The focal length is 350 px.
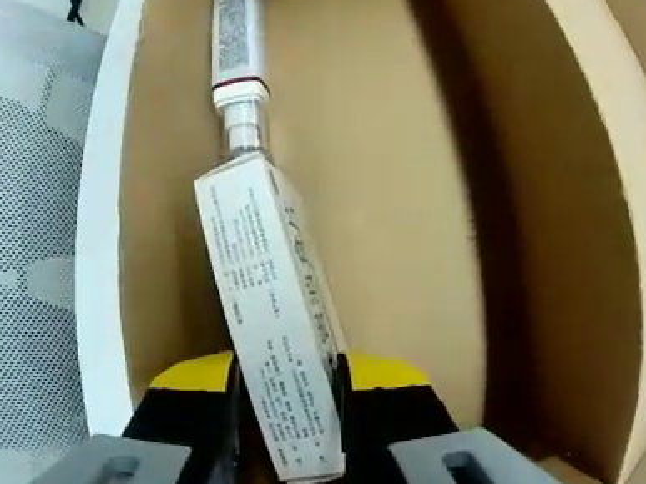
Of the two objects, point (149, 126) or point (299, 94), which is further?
point (299, 94)

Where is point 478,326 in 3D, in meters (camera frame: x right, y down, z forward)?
(0.075, 0.042, 0.156)

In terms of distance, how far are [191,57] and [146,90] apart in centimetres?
4.9

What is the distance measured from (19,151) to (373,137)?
0.253m

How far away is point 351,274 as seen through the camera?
16.7cm

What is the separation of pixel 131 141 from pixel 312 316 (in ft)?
0.284

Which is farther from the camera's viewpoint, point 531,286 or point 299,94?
point 299,94

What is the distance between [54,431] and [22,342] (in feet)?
0.234

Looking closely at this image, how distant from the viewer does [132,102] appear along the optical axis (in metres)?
0.108

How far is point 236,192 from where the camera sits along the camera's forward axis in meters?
0.116

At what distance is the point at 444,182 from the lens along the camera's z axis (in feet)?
0.543

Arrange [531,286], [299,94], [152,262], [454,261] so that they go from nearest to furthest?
[152,262] < [531,286] < [454,261] < [299,94]

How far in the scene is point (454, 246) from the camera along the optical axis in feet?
0.530

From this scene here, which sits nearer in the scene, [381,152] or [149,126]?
[149,126]

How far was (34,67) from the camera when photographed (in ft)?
0.596

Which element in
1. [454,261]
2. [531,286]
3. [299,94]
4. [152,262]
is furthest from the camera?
[299,94]

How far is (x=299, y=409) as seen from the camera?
3.72 inches

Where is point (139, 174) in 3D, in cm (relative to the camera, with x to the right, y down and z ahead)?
(-6.5, -2.3, 11.0)

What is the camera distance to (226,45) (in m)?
0.164

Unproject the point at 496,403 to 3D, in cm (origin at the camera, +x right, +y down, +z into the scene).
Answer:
(8.8, 8.3, 14.9)

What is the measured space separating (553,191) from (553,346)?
0.063 m

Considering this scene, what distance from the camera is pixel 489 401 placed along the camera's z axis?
150 mm
